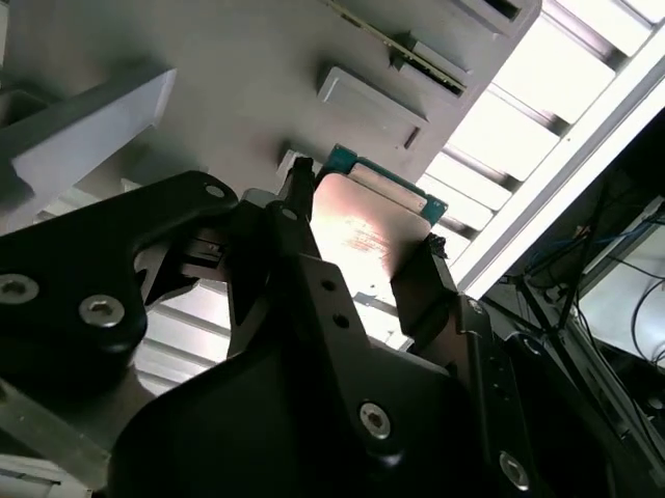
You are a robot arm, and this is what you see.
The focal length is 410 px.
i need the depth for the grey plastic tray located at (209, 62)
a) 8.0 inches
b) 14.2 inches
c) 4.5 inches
a)
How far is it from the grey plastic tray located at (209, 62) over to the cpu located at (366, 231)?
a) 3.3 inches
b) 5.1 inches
b)
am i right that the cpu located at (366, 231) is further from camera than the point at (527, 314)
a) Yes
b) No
b)
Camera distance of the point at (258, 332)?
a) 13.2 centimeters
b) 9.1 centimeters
b)
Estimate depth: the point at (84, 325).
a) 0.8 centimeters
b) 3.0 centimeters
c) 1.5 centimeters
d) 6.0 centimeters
d)
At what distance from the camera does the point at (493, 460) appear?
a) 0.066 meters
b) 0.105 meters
a)
